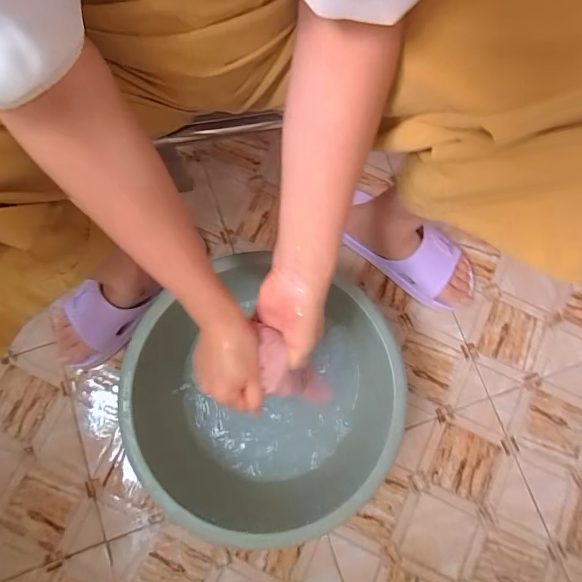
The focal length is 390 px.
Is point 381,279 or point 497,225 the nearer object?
point 497,225

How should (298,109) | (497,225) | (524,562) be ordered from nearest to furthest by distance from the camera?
(298,109), (497,225), (524,562)

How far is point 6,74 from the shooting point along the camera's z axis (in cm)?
22.3

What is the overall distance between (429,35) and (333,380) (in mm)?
425

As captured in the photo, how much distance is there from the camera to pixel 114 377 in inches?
23.40

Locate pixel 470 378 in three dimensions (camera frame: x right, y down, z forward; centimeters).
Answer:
(27.4, 13.4, 60.0)

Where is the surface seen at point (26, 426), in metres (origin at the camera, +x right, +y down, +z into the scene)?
(-0.388, 0.200, 0.579)

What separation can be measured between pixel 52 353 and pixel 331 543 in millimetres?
494

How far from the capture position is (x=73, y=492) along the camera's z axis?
56.2 centimetres

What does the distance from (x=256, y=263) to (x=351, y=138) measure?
0.757 feet

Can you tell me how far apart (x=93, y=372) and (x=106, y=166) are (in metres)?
0.39

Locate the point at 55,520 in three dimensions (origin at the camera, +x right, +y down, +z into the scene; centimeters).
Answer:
(-33.2, 32.4, 55.6)

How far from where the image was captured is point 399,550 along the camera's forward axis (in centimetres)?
55.1

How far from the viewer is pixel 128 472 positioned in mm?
562

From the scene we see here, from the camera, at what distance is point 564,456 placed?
0.58m

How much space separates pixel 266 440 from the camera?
0.56m

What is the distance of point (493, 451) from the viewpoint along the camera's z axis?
0.58 m

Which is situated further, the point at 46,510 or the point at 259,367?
the point at 46,510

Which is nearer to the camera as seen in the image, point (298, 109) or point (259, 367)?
point (298, 109)

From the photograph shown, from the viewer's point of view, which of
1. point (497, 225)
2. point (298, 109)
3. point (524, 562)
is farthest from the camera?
point (524, 562)

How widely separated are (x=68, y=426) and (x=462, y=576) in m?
0.60

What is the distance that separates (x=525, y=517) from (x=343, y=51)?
2.101ft

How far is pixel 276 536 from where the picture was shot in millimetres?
455
